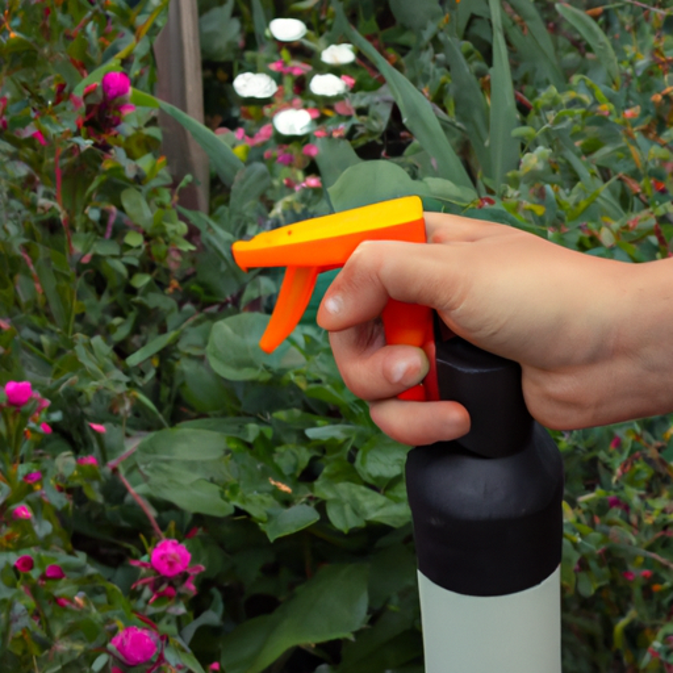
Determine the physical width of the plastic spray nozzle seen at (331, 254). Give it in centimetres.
approx. 8.6 cm
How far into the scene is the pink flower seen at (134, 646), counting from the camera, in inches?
approx. 26.6 in
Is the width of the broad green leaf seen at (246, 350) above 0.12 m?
no
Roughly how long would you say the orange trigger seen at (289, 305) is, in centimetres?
approx. 4.2 cm
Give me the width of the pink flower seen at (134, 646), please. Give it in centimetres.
approx. 2.4 cm
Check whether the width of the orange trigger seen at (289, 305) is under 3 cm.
yes
